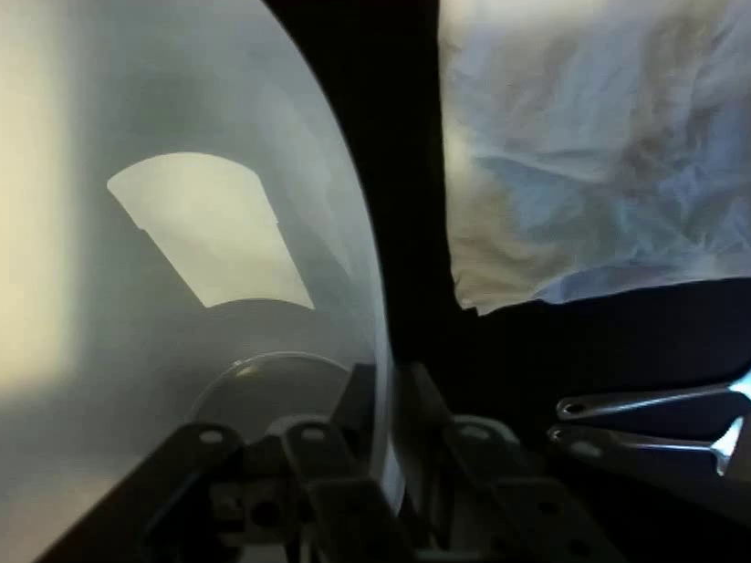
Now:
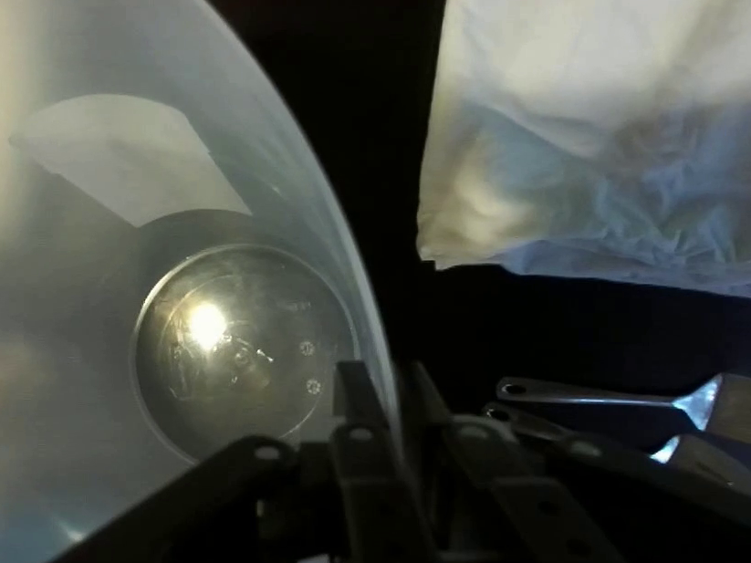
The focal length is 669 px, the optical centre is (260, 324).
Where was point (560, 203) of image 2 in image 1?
[587, 233]
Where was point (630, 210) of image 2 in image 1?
[653, 222]
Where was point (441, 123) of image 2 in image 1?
[457, 183]
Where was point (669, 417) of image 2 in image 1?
[728, 402]
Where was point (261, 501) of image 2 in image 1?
on the gripper
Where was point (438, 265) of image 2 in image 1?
[480, 311]
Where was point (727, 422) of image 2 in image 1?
out of view
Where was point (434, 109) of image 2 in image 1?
[449, 172]
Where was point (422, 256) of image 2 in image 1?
[464, 306]
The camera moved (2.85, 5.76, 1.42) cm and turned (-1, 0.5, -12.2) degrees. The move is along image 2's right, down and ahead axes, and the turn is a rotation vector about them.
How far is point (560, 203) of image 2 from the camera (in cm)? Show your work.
In image 1: (587, 233)
Lens distortion: small
Without the rotation = (587, 233) rotated by (1, -0.5, 12.2) degrees = (593, 292)
Shift in y = 292 - 203 = 89 px
Pixels from centre = 292 - 324 = -32 px
Depth = (focal length * move down - pixels from centre * move ahead) / shift = (669 * 5.76 - (-32) * 1.42) / 89 = (3853.44 - (-45.44)) / 89 = 3898.88 / 89 = 43.8 cm
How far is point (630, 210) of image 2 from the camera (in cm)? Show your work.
In image 1: (653, 222)
Lens distortion: small
Without the rotation = (653, 222) rotated by (1, -0.5, 12.2) degrees = (660, 295)
Shift in y = 295 - 210 = 85 px
Pixels from centre = 295 - 324 = -29 px
Depth = (focal length * move down - pixels from centre * move ahead) / shift = (669 * 5.76 - (-29) * 1.42) / 85 = (3853.44 - (-41.18)) / 85 = 3894.62 / 85 = 45.8 cm
